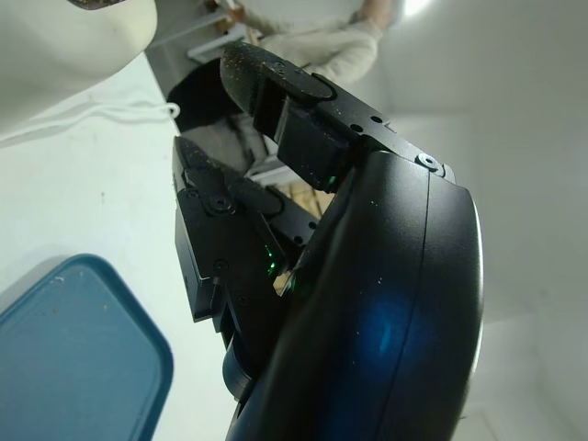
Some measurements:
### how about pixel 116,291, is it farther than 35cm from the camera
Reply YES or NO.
NO

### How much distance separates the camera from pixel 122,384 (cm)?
~23.0cm

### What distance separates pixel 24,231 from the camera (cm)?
~19.4cm

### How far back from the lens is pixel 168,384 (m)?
~0.270m

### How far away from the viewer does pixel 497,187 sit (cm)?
~229.5cm

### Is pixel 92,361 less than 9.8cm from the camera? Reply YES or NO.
NO

